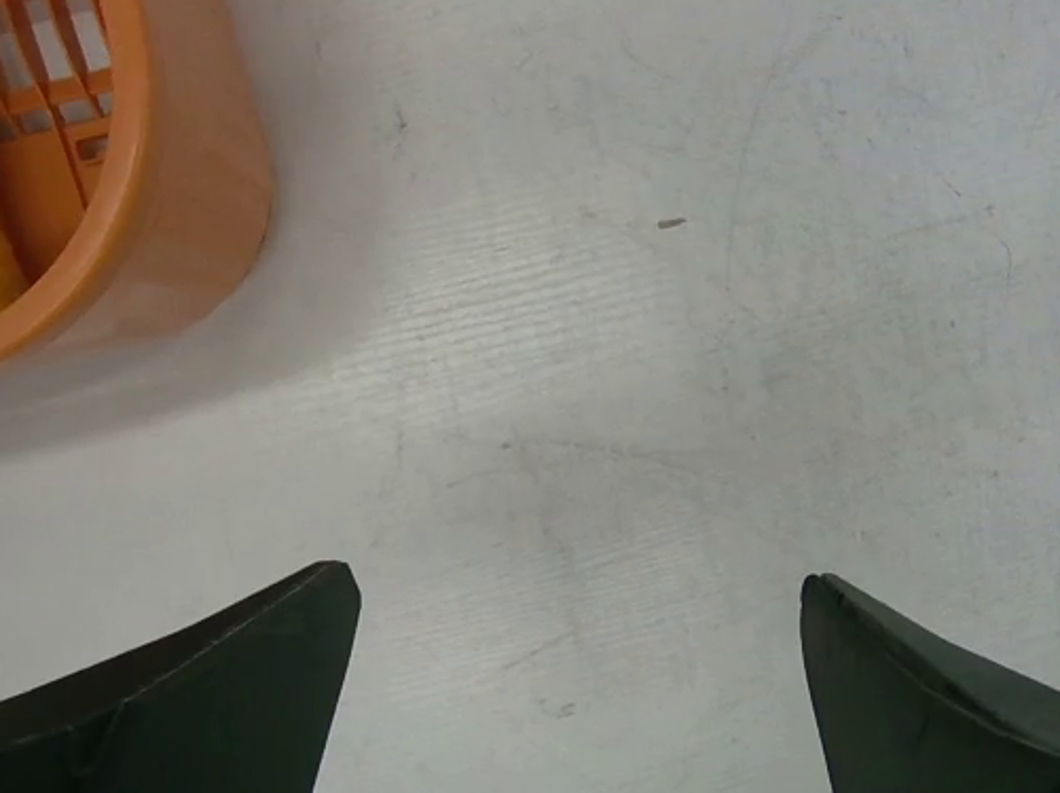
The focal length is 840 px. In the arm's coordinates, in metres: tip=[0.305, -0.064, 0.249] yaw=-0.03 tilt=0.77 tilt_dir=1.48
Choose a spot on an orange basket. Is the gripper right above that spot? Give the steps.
Orange basket: pixel (187, 210)
Going straight down, the gripper lands at: (567, 466)
Gap right in the picture ≈ -0.114 m
Gap up in the picture ≈ 0.088 m
Picture right, in the arm's axes = (cos(yaw), sin(yaw)) = (cos(-0.03), sin(-0.03)) = (1.000, -0.030)
Picture up, in the arm's axes = (-sin(yaw), cos(yaw)) = (0.030, 1.000)
Move = gap right × picture right + gap up × picture up = -0.114 × (1.000, -0.030) + 0.088 × (0.030, 1.000) = (-0.111, 0.091) m
Target = tip + move = (0.305, -0.064) + (-0.111, 0.091) = (0.194, 0.027) m
Length of the move = √((-0.111)² + 0.091²) = 0.144 m
Lined up (within 0.02 m)? 0.144 ≥ 0.02, so no
